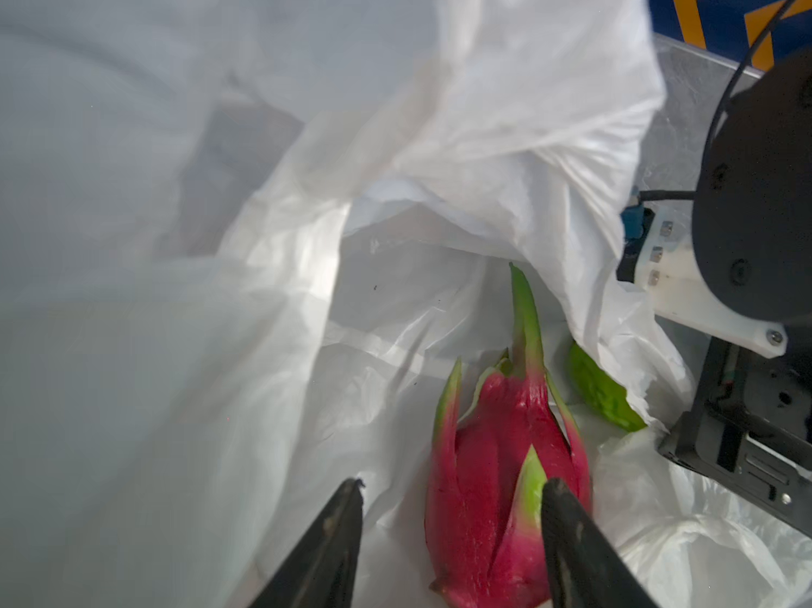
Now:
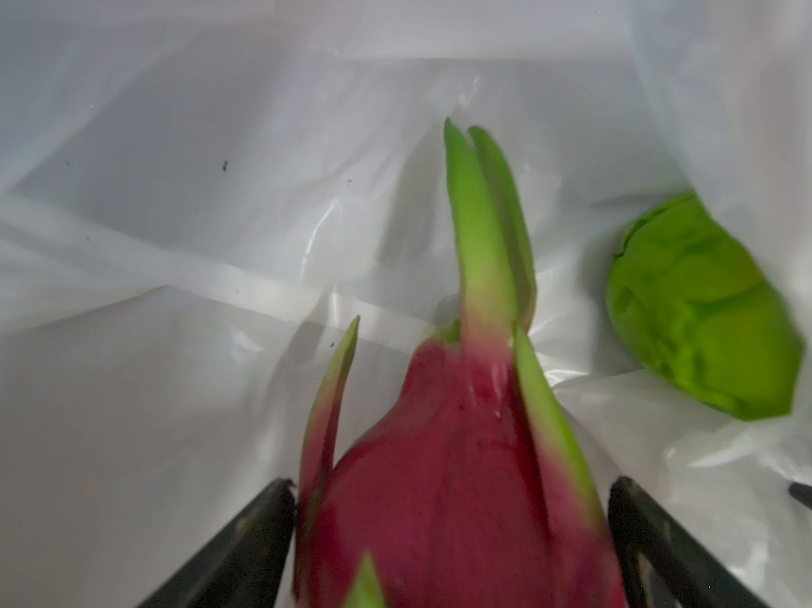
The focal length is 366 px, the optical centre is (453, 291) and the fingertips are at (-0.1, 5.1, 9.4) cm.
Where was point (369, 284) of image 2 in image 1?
[439, 350]
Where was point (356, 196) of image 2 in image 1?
[442, 307]
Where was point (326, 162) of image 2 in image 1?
[425, 291]
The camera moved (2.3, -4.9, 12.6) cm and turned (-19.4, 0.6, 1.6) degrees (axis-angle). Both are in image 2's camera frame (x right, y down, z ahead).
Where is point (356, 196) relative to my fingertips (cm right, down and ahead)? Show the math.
Same point in image 1: (442, 307)
Lens distortion: small
With the camera's turn undone = (442, 307) rotated by (19.4, -0.6, -1.6) degrees = (436, 180)
Shift in x = 436 − 356 = 80 px
Pixels from centre = 436 − 453 = -17 px
Depth = (focal length × move right − pixels from centre × move ahead) / shift = (366 × 2.3 − (-17) × 12.6) / 80 = (841.8 − (-214.2)) / 80 = 1056 / 80 = 13.2 cm
Right of the camera ≈ -3.5 cm
Down from the camera ≈ -3.2 cm
From the fingertips = (right, down, depth) − fingertips = (-3.5, -3.2, 13.2) − (-0.1, 5.1, 9.4) = (-3.4, -8.3, 3.8) cm
Between the fingers? no
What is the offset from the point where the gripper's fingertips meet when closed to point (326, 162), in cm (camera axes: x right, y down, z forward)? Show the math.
Same point in image 1: (425, 291)
Lens distortion: small
With the camera's turn undone = (425, 291) rotated by (19.4, -0.6, -1.6) degrees = (418, 163)
Shift in x = 418 − 326 = 92 px
Pixels from centre = 418 − 453 = -35 px
Depth = (focal length × move right − pixels from centre × move ahead) / shift = (366 × 2.3 − (-35) × 12.6) / 92 = (841.8 − (-441)) / 92 = 1282.8 / 92 = 13.9 cm
Right of the camera ≈ -4.8 cm
Down from the camera ≈ -4.6 cm
From the fingertips = (right, down, depth) − fingertips = (-4.8, -4.6, 13.9) − (-0.1, 5.1, 9.4) = (-4.7, -9.7, 4.5) cm
Between the fingers? no
